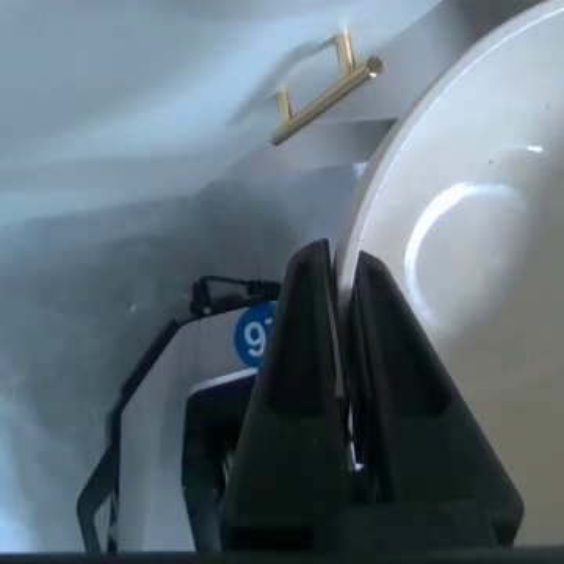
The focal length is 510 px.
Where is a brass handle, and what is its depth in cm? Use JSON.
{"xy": [357, 72], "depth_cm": 27.9}
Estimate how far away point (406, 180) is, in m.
0.133
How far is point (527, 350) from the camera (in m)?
0.165
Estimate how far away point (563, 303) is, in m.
0.162
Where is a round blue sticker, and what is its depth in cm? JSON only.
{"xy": [254, 326], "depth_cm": 67.1}
